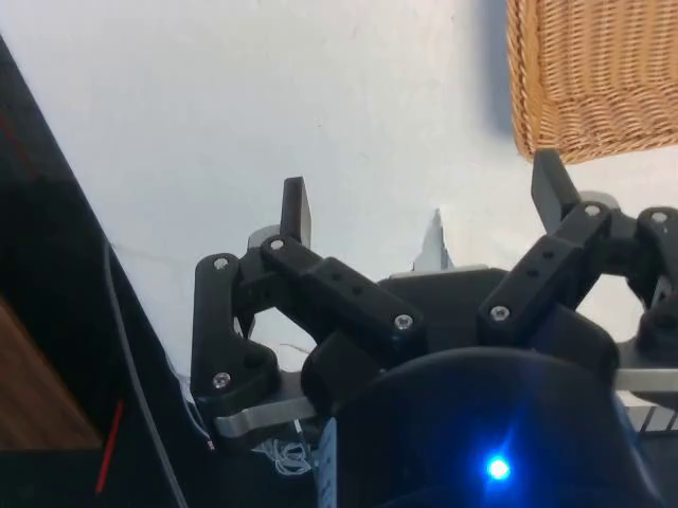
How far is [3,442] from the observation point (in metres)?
1.06

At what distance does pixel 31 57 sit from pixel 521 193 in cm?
48.5

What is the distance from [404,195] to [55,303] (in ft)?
3.91

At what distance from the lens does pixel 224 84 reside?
23.16 inches

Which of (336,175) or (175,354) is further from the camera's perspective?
(175,354)

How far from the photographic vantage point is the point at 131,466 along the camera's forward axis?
3.720 ft

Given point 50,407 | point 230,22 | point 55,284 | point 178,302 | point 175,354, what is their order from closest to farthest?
point 230,22
point 178,302
point 175,354
point 50,407
point 55,284

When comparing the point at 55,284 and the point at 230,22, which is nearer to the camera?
the point at 230,22

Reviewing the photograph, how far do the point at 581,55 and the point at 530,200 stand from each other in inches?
6.72

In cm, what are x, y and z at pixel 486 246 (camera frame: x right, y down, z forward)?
(16.5, -2.2, 72.8)

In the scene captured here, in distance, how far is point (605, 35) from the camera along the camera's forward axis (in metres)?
0.54

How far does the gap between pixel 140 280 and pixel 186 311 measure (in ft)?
0.24

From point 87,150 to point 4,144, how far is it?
103.6cm

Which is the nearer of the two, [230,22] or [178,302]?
[230,22]

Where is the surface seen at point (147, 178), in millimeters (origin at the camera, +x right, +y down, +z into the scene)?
(-199, -90, 668)

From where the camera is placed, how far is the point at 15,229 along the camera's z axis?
161.1 centimetres

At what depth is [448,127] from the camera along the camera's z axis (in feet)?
2.03

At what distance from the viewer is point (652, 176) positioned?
65.8 cm

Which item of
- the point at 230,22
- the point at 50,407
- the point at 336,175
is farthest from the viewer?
the point at 50,407

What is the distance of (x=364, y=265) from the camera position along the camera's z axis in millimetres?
754

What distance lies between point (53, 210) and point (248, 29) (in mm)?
1250

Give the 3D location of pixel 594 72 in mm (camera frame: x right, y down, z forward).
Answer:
(220, -167, 563)

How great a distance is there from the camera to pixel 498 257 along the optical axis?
74.1cm
